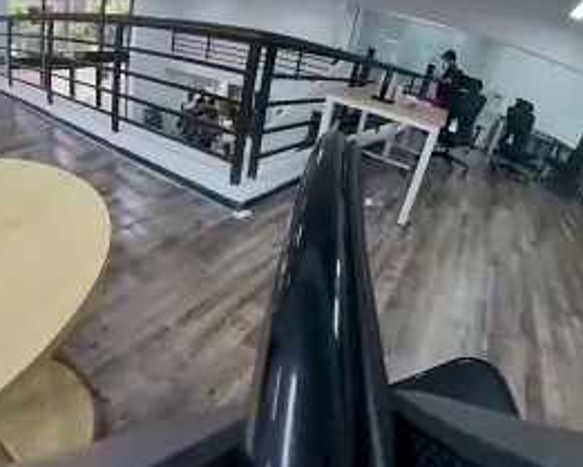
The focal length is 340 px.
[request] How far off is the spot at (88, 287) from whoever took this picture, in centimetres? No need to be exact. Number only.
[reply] 34
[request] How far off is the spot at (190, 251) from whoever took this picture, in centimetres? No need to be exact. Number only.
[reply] 159
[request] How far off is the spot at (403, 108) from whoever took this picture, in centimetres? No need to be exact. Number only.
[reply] 209
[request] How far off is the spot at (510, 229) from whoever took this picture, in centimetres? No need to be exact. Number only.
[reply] 262
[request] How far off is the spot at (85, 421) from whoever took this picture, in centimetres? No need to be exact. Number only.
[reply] 59
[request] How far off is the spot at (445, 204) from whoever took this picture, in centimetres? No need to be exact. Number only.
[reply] 279
